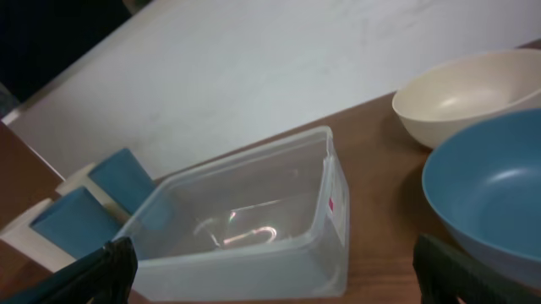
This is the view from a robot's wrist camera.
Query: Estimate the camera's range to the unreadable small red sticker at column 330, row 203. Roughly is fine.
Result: 0.27 metres
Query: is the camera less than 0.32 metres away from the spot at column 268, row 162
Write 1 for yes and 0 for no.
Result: 0
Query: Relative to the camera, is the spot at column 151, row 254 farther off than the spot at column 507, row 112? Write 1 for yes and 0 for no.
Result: 1
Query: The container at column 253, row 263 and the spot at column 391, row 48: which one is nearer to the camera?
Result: The container at column 253, row 263
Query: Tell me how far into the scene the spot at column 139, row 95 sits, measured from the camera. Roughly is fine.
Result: 0.71 metres
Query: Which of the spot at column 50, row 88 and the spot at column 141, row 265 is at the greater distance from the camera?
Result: The spot at column 50, row 88
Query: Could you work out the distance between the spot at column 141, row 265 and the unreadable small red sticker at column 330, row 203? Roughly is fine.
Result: 0.22 metres
